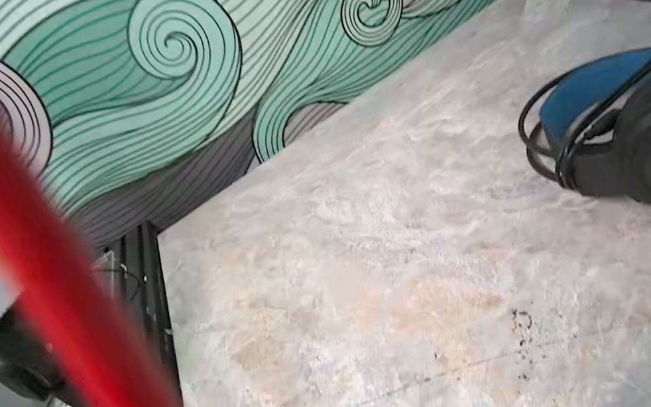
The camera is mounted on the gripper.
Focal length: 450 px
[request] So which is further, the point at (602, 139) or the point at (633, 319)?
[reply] Looks like the point at (602, 139).
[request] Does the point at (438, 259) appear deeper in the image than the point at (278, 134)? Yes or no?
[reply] No.
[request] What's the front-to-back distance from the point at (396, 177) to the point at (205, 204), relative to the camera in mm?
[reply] Around 170 millimeters deeper.
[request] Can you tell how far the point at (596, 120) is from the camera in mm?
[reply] 357 millimeters.
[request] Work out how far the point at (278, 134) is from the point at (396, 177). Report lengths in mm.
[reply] It's about 299 millimeters.
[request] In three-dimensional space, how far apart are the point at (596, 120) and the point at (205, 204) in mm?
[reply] I get 539 millimeters.
